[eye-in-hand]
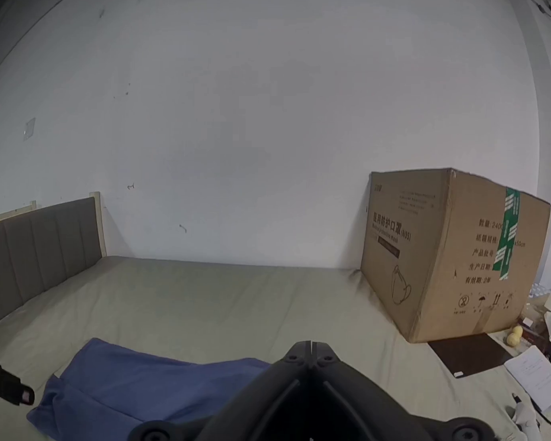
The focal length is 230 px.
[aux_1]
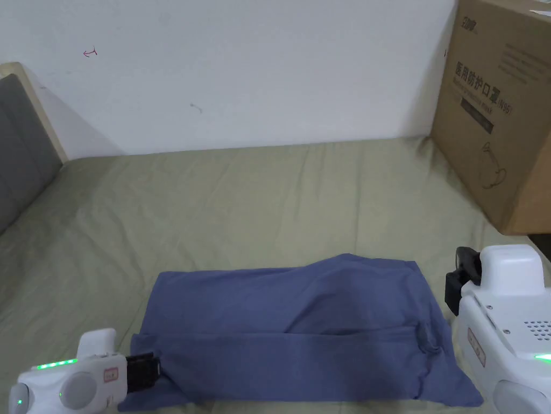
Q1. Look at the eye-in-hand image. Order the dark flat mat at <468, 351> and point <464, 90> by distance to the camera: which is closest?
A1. The dark flat mat at <468, 351>

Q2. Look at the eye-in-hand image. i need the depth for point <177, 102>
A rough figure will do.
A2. 103 centimetres

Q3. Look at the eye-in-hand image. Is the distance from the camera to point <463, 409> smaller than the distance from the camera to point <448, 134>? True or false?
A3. True

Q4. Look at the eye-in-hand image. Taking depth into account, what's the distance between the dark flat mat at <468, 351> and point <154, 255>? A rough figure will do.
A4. 147 centimetres

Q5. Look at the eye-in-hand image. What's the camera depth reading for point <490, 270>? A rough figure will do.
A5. 43 centimetres

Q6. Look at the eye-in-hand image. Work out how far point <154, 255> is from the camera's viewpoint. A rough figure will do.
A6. 117 centimetres

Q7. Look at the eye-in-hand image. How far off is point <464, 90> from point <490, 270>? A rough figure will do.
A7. 112 centimetres

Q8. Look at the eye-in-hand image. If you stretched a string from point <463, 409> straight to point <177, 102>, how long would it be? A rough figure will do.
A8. 156 centimetres

